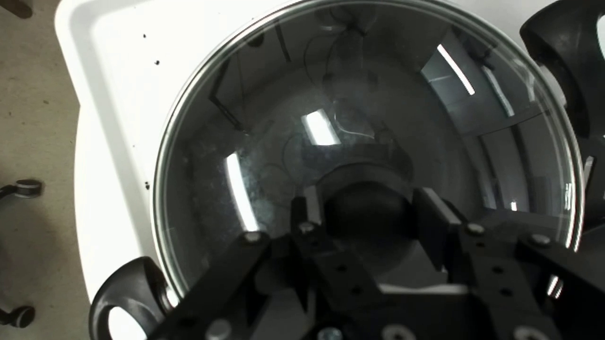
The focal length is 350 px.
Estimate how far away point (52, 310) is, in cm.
119.7
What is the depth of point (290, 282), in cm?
11.9
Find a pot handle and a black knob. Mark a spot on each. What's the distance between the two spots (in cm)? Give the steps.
Pot handle: pixel (127, 285), depth: about 22.9 cm
Black knob: pixel (369, 212), depth: about 15.9 cm
Difference across the image: about 15.7 cm
Depth difference = 22.9 - 15.9 = 7.0 cm
Total distance = sqrt(difference across the image^2 + depth difference^2) = sqrt(15.7^2 + 7.0^2) = 17.2 cm
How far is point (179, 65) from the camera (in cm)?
31.3
